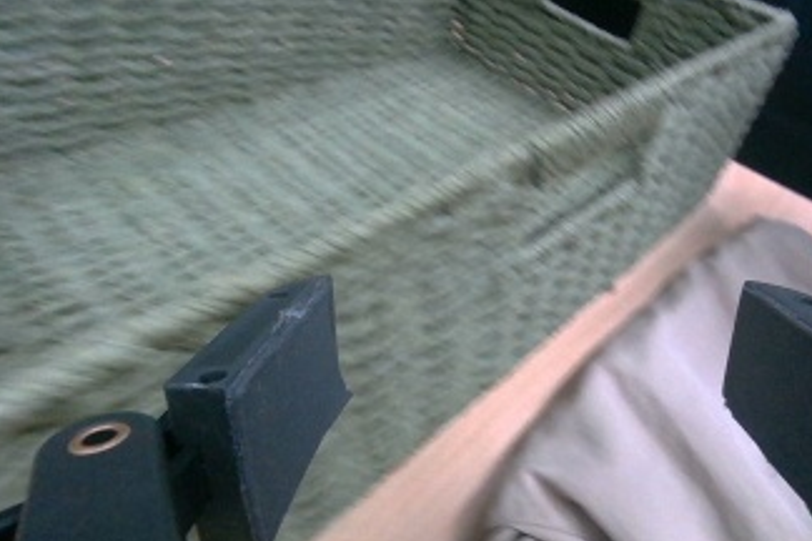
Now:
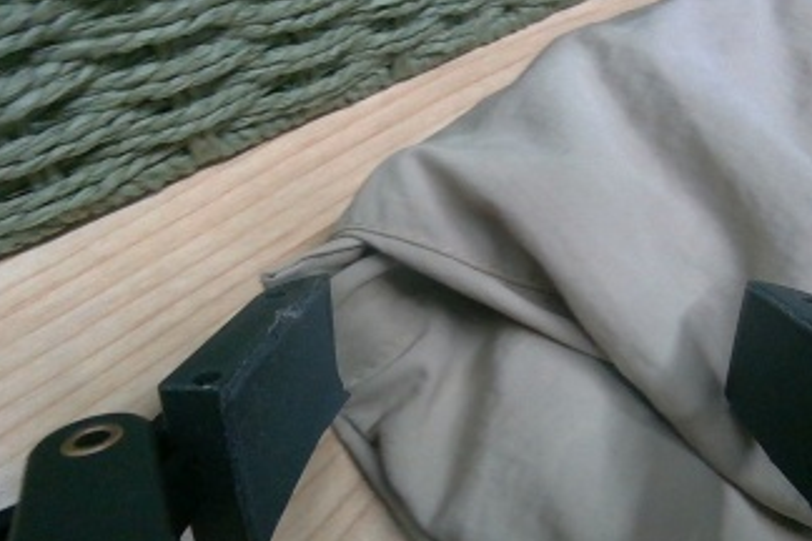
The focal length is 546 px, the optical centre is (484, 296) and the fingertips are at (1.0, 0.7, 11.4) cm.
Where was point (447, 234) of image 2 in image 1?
[553, 516]
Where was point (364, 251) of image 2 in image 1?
[518, 535]
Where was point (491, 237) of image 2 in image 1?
[577, 516]
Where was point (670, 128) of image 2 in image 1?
[663, 426]
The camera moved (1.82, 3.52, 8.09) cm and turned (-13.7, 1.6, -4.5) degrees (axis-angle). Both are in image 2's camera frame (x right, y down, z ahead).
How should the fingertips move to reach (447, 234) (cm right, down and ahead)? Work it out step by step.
Match in image 1: (553, 516)
Lens distortion: small
Without the rotation = (553, 516) rotated by (13.7, -1.6, 4.5) degrees = (522, 379)
Disparity in y = 379 - 234 = 145 px
Pixels from centre = 379 - 296 = 83 px
Depth = (focal length · move down - pixels from centre · move ahead) / disparity = (546 · 3.52 - 83 · 8.09) / 145 = (1921.92 - 671.47) / 145 = 1250.45 / 145 = 8.6 cm
Right of the camera = (x - centre x) · depth / focal length = (447 - 484) · 8.6 / 546 = -0.6 cm
Down from the camera = (y - centre y) · depth / focal length = (234 - 296) · 8.6 / 546 = -1.0 cm
Offset = (right, down, depth) - fingertips = (-0.6, -1.0, 8.6) - (1.0, 0.7, 11.4) = (-1.6, -1.7, -2.8) cm
Is that point where the fingertips would close? no
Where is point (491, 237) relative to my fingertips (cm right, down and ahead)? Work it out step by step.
Match in image 1: (577, 516)
Lens distortion: small
Without the rotation = (577, 516) rotated by (13.7, -1.6, 4.5) degrees = (544, 380)
Disparity in y = 380 - 237 = 143 px
Pixels from centre = 380 - 296 = 84 px
Depth = (focal length · move down - pixels from centre · move ahead) / disparity = (546 · 3.52 - 84 · 8.09) / 143 = (1921.92 - 679.56) / 143 = 1242.36 / 143 = 8.7 cm
Right of the camera = (x - centre x) · depth / focal length = (491 - 484) · 8.7 / 546 = 0.1 cm
Down from the camera = (y - centre y) · depth / focal length = (237 - 296) · 8.7 / 546 = -0.9 cm
Offset = (right, down, depth) - fingertips = (0.1, -0.9, 8.7) - (1.0, 0.7, 11.4) = (-0.9, -1.6, -2.7) cm
Is that point where the fingertips would close? no
